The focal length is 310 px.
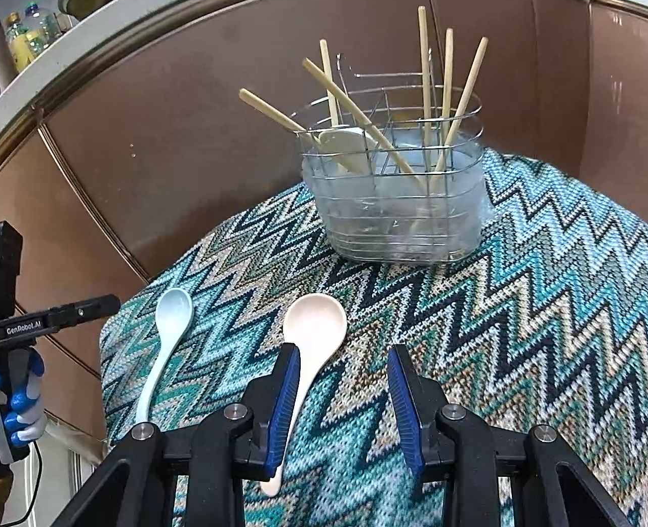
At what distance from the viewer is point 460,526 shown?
3.9cm

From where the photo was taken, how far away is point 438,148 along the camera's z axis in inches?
7.05

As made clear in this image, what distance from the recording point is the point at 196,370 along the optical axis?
0.25m

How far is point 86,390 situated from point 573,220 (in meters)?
0.88

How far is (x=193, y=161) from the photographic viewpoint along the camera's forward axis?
369mm

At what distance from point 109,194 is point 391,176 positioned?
363 millimetres

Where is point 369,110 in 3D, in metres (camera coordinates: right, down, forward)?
(0.065, -0.225, 0.417)

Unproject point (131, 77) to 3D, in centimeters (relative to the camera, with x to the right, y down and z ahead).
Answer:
(-23.1, -22.0, 26.8)

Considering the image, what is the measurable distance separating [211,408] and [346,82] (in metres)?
0.42

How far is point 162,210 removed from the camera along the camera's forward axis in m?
0.39

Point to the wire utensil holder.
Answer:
[396,201]

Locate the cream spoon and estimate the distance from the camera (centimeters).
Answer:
(310, 343), 22.4 centimeters

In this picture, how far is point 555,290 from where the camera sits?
0.20 m

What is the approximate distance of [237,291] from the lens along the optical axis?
30.3cm

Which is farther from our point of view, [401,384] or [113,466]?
[401,384]

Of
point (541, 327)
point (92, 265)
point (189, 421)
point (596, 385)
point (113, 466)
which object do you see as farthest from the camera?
point (92, 265)

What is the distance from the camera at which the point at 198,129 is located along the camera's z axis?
0.35 m

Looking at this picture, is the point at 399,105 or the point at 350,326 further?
the point at 399,105

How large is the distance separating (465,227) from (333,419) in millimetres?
170
